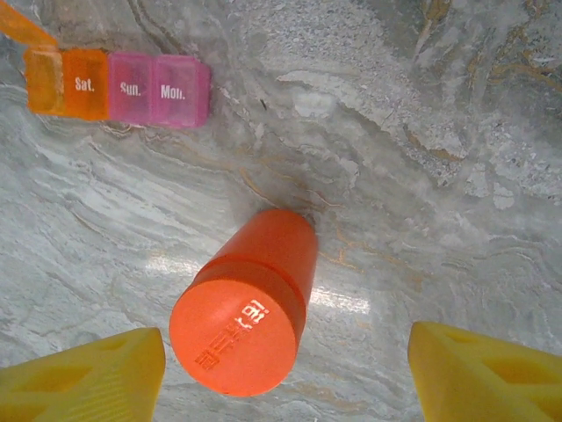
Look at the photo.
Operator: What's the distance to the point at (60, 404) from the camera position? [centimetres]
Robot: The camera is 5.7cm from the point at (60, 404).
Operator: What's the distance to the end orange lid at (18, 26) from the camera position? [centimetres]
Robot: It's 18.3cm away.
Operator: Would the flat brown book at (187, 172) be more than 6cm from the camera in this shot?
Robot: I can't answer that: there isn't a flat brown book in the photo.
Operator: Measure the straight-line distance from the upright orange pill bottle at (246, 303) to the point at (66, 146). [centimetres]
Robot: 20.1cm or so.
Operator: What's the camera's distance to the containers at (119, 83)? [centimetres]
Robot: It's 20.1cm away.
